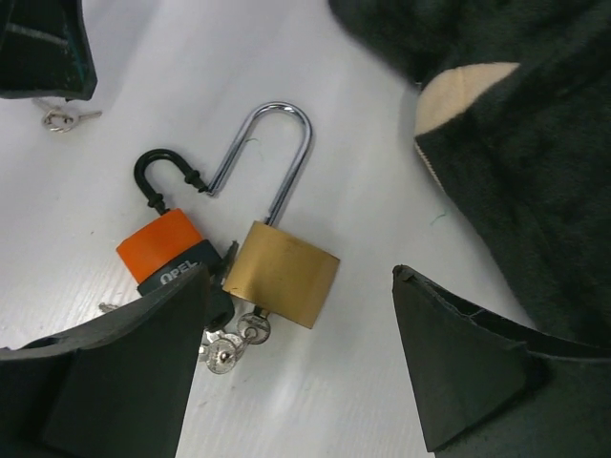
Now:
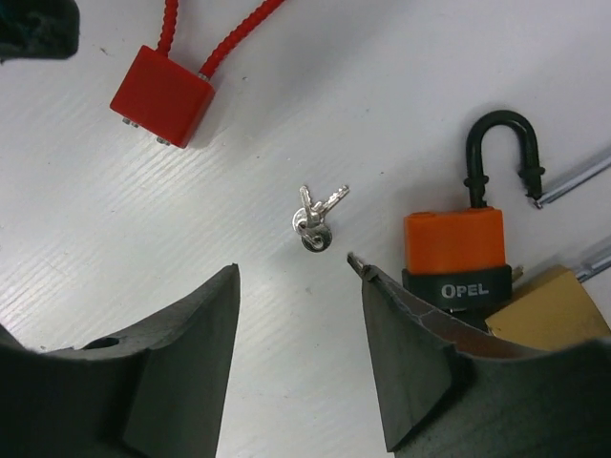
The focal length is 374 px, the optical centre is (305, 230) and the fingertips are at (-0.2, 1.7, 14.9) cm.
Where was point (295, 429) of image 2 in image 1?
out of view
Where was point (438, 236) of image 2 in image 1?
[140, 245]
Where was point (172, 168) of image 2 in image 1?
out of view
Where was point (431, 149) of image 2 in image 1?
[120, 199]
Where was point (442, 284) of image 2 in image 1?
[159, 276]
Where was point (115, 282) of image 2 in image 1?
out of view
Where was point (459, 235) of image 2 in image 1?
[154, 237]
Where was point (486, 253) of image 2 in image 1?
[182, 239]
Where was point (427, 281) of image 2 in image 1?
[149, 281]
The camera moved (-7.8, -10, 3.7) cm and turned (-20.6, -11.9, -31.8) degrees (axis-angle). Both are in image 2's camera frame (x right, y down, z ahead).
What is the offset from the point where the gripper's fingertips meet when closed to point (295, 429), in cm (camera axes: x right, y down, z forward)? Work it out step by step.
In image 1: out of view, so can't triangulate
Depth: about 20.9 cm
Right of the camera: about -0.6 cm
Down from the camera: about 11.3 cm
Offset = (right, down, depth) - fingertips = (-0.6, 11.3, 20.9) - (-0.2, 1.7, 14.9) = (-0.4, 9.6, 6.0) cm
Between the fingers? no
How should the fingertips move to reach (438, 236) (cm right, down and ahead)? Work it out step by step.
In image 1: (140, 245)
Lens distortion: small
Without the rotation = (140, 245) rotated by (20.6, 11.9, 31.8) degrees = (267, 44)
Shift in y = 44 - 236 = -192 px
Pixels from centre = 44 - 230 = -186 px
Depth = (focal length * move down - pixels from centre * move ahead) / shift = (374 * (-10) - (-186) * 3.7) / (-192) = (-3740 - (-688.2)) / (-192) = -3051.8 / (-192) = 15.9 cm
Right of the camera = (x - centre x) * depth / focal length = (438 - 305) * 15.9 / 374 = 5.7 cm
Down from the camera = (y - centre y) * depth / focal length = (236 - 230) * 15.9 / 374 = 0.3 cm
Offset = (right, down, depth) - fingertips = (5.7, 0.3, 15.9) - (-0.2, 1.7, 14.9) = (5.9, -1.4, 1.0) cm
Between the fingers? no
